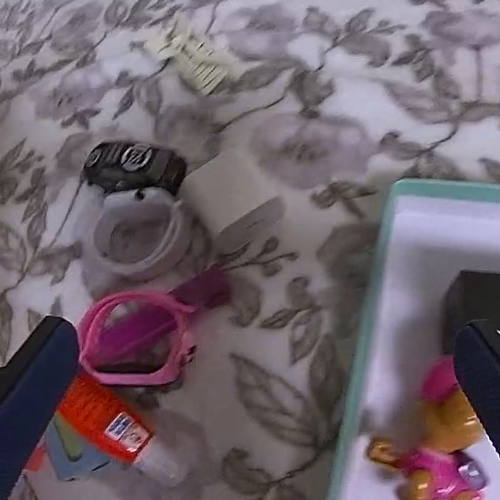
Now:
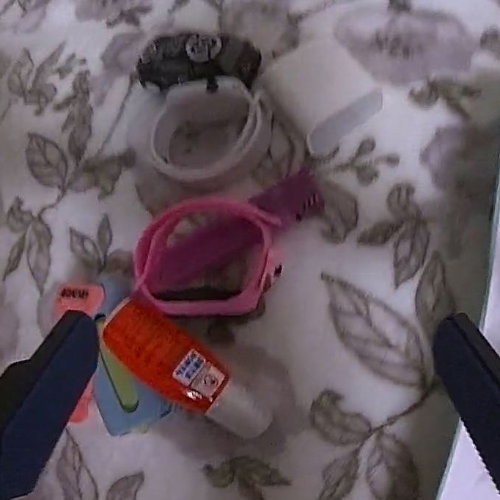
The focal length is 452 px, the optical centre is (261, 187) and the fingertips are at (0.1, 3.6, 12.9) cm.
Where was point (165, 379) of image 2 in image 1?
[100, 435]
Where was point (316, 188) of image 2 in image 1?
[226, 280]
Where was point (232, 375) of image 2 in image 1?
[155, 434]
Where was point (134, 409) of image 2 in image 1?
[78, 459]
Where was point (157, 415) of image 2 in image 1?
[97, 465]
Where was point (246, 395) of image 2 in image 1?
[168, 451]
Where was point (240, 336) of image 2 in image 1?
[164, 402]
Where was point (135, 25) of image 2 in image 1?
[85, 127]
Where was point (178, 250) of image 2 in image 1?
[114, 331]
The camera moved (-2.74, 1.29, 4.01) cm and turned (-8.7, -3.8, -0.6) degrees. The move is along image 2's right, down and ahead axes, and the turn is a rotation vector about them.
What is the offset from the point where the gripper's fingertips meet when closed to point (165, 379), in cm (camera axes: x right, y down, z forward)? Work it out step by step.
Match in image 1: (100, 435)
Lens distortion: too large to triangulate
Depth by eye ≈ 15.9 cm
Right of the camera ≈ -3.7 cm
Down from the camera ≈ 7.3 cm
From the fingertips = (right, down, depth) - fingertips = (-3.7, 7.3, 15.9) - (0.1, 3.6, 12.9) = (-3.8, 3.7, 3.0) cm
Is that point where the fingertips would close? no
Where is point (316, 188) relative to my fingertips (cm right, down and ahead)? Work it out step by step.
Match in image 1: (226, 280)
Lens distortion: small
Without the rotation = (226, 280) rotated by (8.7, 3.8, 0.6) degrees = (256, 210)
Shift in x = 256 - 316 = -60 px
Pixels from centre = 256 - 261 = -5 px
Depth = (focal length · move right - pixels from centre · move ahead) / shift = (452 · (-2.74) - (-5) · 4.01) / (-60) = (-1238.48 - (-20.05)) / (-60) = -1218.43 / (-60) = 20.3 cm
Right of the camera = (x - centre x) · depth / focal length = (316 - 261) · 20.3 / 452 = 2.5 cm
Down from the camera = (y - centre y) · depth / focal length = (188 - 187) · 20.3 / 452 = 0.0 cm
From the fingertips = (right, down, depth) - fingertips = (2.5, 0.0, 20.3) - (0.1, 3.6, 12.9) = (2.4, -3.6, 7.4) cm
Is that point where the fingertips would close? no
